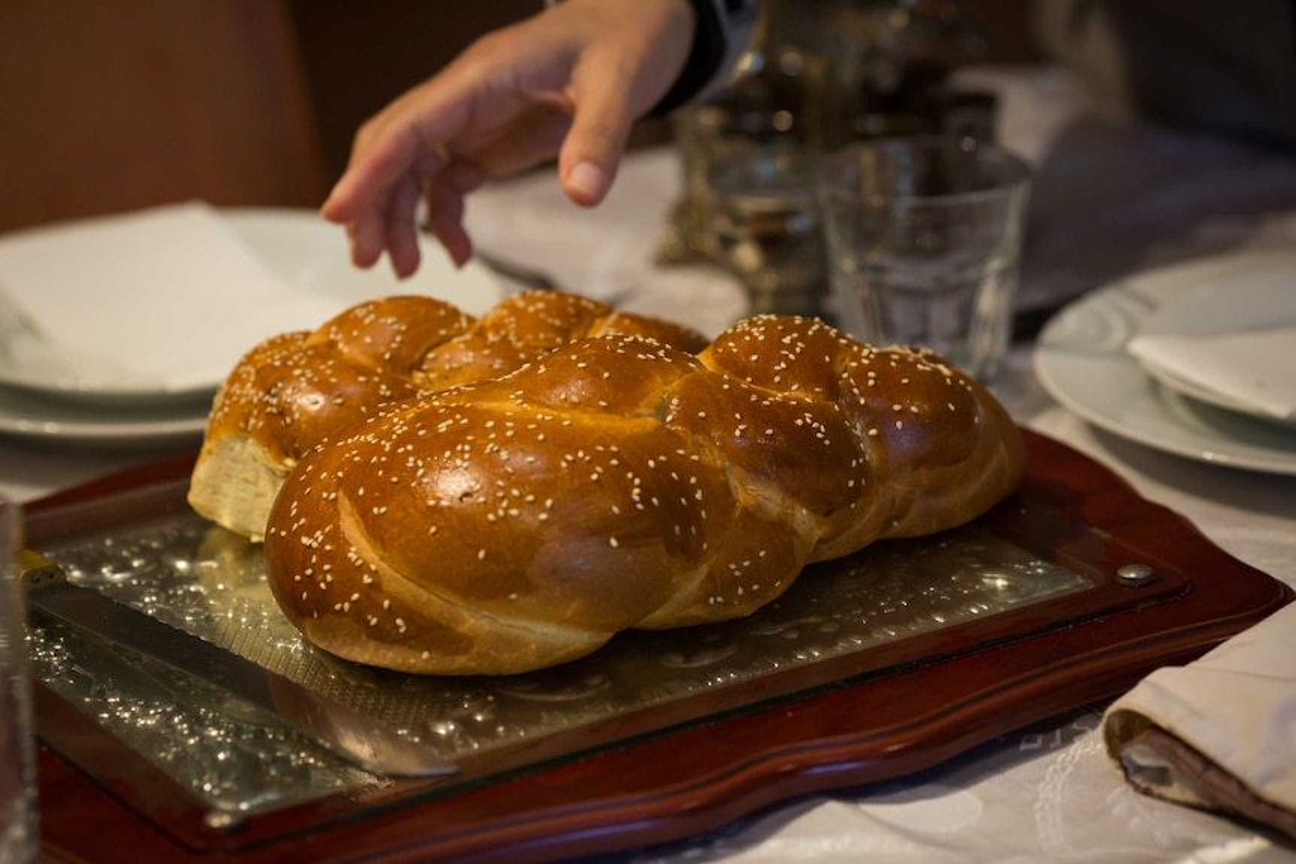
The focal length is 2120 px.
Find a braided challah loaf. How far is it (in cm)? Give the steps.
Location: (621, 492)
Edges: (272, 570), (1006, 413)
Size in pixels = sqrt((1006 - 272)^2 + (570 - 413)^2) = 751 px
Real size: about 23.3 cm
Depth = focal length * real size / size in pixels = 2120 * 23.3 / 751 = 65.8 cm
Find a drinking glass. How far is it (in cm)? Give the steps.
Location: (926, 244)
Edges: (890, 138), (984, 382)
Size in pixels = sqrt((984 - 890)^2 + (382 - 138)^2) = 261 px
Real size: about 11.3 cm
Depth = focal length * real size / size in pixels = 2120 * 11.3 / 261 = 91.8 cm
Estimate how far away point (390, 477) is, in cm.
65.2
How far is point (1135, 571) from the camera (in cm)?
68.6
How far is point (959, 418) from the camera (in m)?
0.713
